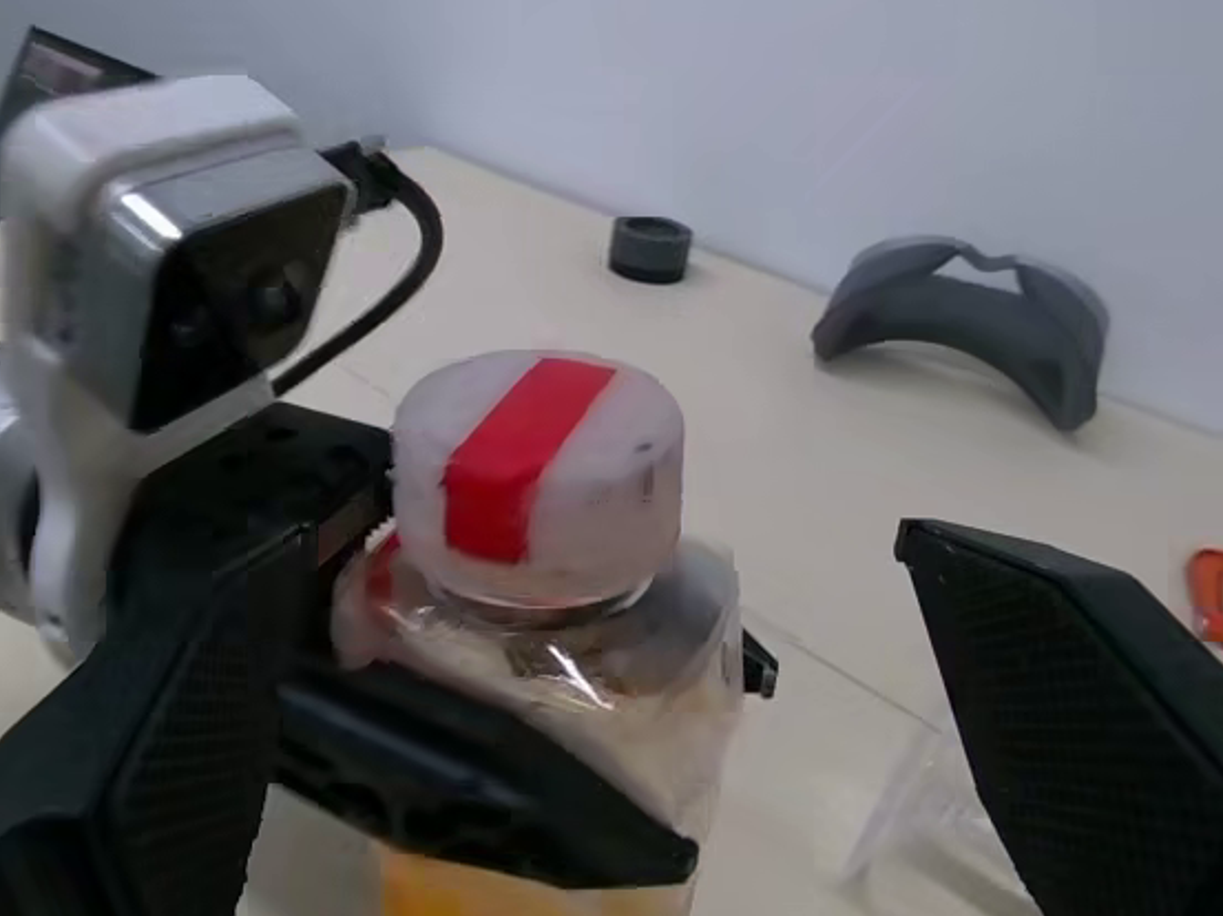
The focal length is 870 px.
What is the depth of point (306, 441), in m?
0.167
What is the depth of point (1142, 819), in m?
0.064
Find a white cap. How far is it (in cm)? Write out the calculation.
Location: (538, 463)
Opposite edges: (396, 479), (680, 479)
Apparent size = 680 - 396 = 284 px
Real size ≈ 3.9 cm
Distance from the camera = focal length · real size / apparent size = 870 · 3.9 / 284 = 11.9 cm
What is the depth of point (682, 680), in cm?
11.7
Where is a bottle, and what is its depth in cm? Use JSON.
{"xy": [538, 585], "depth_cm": 11.3}
